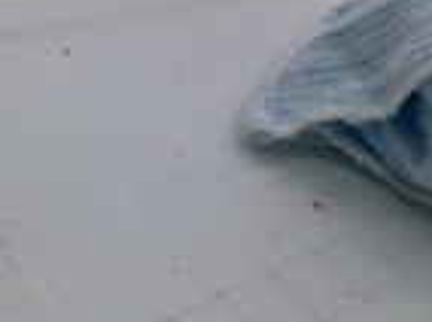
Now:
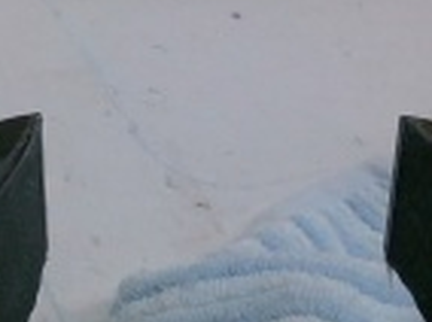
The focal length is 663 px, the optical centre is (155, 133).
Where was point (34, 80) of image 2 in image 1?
out of view
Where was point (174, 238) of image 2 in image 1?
out of view
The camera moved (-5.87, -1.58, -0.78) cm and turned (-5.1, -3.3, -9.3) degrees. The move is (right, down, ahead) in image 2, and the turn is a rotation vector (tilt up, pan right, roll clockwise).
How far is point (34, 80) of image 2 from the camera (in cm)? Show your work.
Match in image 1: out of view, so can't triangulate
Estimated depth ≈ 27.0 cm
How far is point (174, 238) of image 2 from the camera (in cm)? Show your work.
Match in image 1: out of view, so can't triangulate
Estimated depth ≈ 21.4 cm
